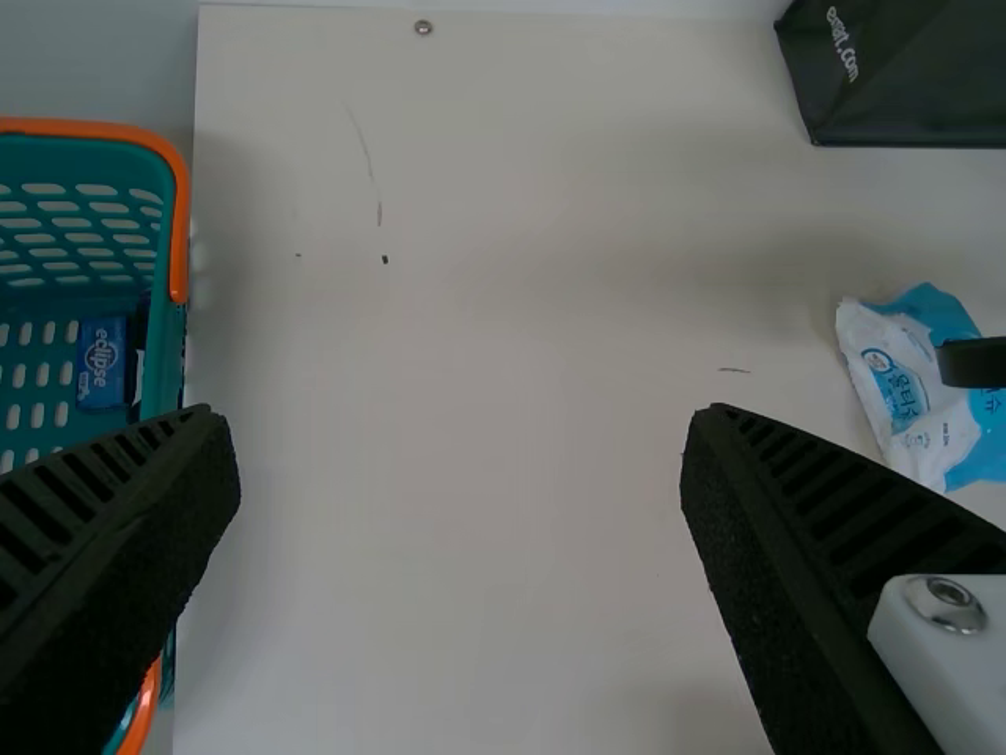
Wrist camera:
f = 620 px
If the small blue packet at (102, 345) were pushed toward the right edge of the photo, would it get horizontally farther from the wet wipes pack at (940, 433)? No.
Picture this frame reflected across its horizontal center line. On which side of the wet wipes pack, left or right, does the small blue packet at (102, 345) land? Left.
